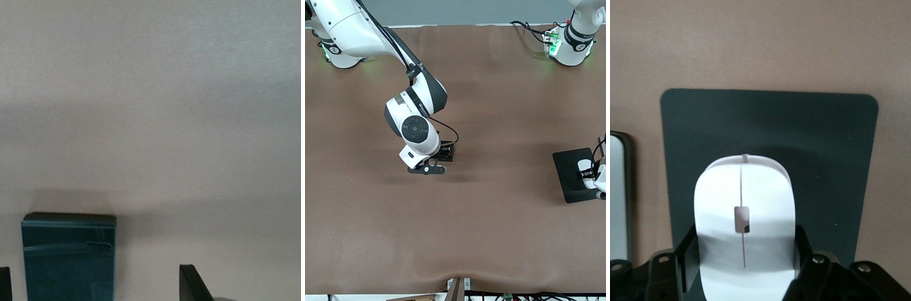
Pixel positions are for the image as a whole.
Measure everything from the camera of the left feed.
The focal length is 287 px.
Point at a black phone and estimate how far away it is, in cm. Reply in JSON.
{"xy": [70, 263], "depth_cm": 21.4}
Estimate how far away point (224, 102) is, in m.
0.196
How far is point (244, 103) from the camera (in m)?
0.196
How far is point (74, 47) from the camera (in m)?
0.190
